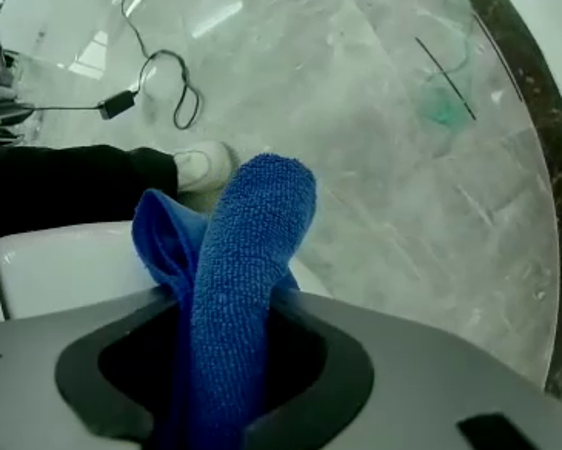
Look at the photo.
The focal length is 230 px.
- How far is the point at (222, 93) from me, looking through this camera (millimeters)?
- 454 mm
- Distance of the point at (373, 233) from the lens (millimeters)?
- 394 mm
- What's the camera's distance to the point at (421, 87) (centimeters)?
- 32.5 cm
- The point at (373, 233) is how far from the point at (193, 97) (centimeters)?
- 49.6 cm
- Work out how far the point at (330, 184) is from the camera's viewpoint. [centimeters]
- 40.7 cm
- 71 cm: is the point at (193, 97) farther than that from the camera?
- no
